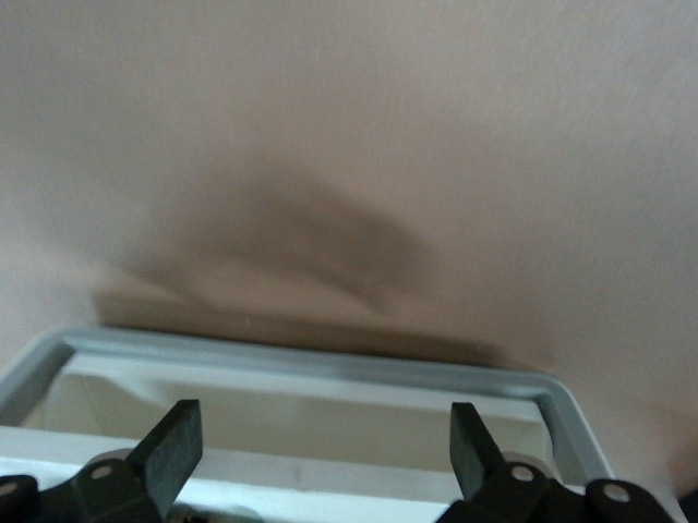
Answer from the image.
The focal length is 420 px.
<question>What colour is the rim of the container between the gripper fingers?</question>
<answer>The rim of the container is grey.</answer>
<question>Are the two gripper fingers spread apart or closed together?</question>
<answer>Spread apart</answer>
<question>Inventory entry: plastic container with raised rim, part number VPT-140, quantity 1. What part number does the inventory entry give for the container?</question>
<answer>The inventory entry gives the part number VPT-140.</answer>
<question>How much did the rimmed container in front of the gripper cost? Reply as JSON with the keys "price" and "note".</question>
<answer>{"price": null, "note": "The photo does not show what the container cost."}</answer>
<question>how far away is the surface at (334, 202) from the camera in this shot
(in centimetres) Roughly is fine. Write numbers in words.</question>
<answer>nineteen centimetres</answer>
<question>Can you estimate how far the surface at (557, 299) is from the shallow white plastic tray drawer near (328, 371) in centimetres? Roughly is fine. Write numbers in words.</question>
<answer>twelve centimetres</answer>
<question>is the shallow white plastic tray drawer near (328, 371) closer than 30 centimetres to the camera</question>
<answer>yes</answer>
